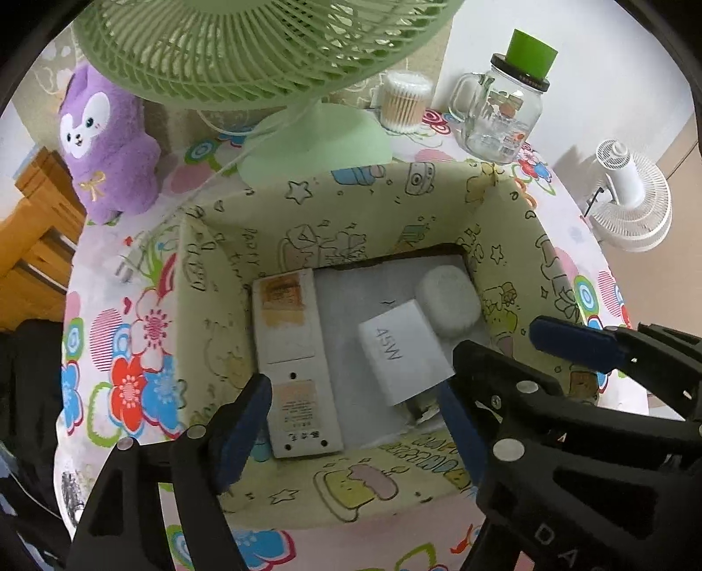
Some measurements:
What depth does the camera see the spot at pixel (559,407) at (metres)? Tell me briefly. Depth: 0.052 m.
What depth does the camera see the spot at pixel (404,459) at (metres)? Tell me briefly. Depth: 0.115 m.
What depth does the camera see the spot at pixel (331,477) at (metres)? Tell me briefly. Depth: 0.107 m.
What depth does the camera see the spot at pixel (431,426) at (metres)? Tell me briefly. Depth: 0.166 m.
